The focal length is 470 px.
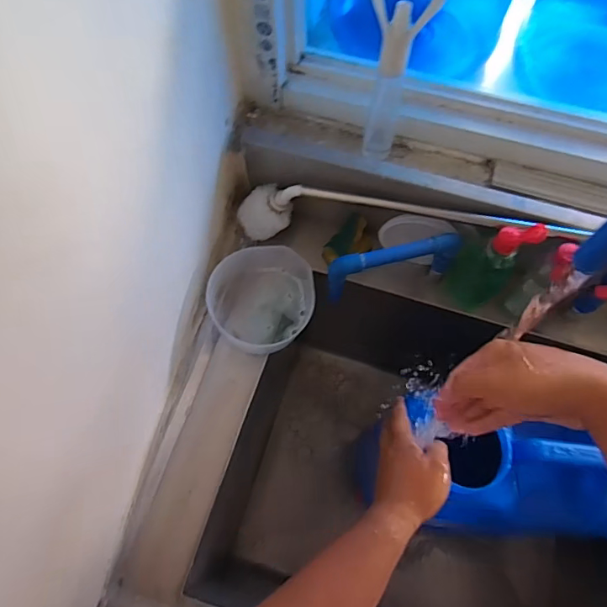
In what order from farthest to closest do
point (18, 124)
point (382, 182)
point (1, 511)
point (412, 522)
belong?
point (382, 182), point (412, 522), point (1, 511), point (18, 124)

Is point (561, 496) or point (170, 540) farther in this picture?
point (561, 496)

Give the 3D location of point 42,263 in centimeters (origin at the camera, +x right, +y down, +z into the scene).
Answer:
(-20.5, -3.1, 37.0)

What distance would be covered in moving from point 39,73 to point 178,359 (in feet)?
1.312

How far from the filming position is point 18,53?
0.310 meters

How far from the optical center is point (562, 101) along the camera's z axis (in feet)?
2.438

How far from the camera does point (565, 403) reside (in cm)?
36.9

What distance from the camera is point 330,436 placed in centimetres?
99.3

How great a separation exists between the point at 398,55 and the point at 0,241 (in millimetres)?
444

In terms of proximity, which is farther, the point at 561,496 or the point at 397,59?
the point at 561,496

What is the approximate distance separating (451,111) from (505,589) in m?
0.881

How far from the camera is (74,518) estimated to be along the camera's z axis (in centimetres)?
44.9

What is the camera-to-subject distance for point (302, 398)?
102.5 centimetres

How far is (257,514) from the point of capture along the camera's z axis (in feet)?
3.080

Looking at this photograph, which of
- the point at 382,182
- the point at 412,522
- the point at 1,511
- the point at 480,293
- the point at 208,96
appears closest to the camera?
the point at 1,511

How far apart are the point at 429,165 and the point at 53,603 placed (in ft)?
2.168

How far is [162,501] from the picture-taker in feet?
1.961

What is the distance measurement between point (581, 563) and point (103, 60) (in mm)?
1012

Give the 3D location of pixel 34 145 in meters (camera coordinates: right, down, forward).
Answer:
(-0.193, -0.114, 0.339)

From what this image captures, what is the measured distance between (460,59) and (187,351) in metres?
0.608

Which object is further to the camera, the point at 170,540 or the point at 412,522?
the point at 170,540

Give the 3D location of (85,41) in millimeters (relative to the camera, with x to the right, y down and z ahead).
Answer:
(-163, -195, 351)

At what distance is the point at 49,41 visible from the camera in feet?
1.071
